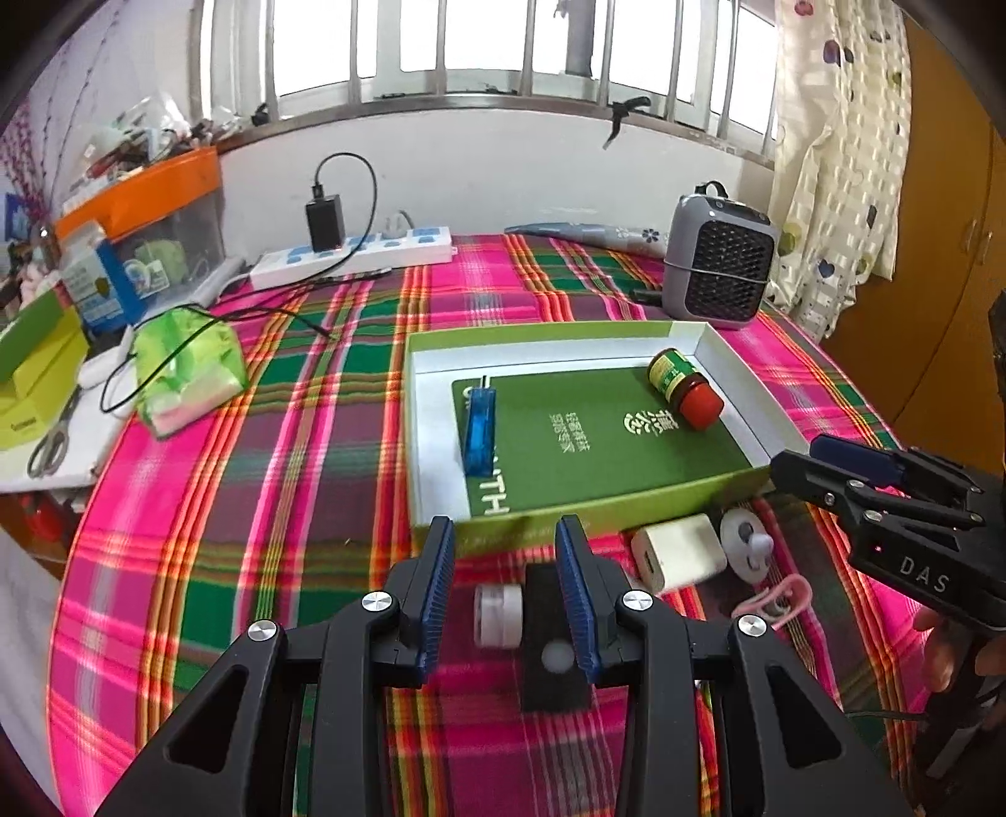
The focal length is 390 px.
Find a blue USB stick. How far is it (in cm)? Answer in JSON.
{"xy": [480, 430], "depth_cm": 20.4}
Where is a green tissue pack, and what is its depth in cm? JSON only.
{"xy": [188, 371], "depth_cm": 21.1}
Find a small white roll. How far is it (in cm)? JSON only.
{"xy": [498, 614], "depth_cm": 13.6}
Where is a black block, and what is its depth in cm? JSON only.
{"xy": [556, 659], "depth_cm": 12.6}
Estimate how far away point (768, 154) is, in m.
0.537
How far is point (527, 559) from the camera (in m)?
0.178
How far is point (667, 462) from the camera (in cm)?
22.0
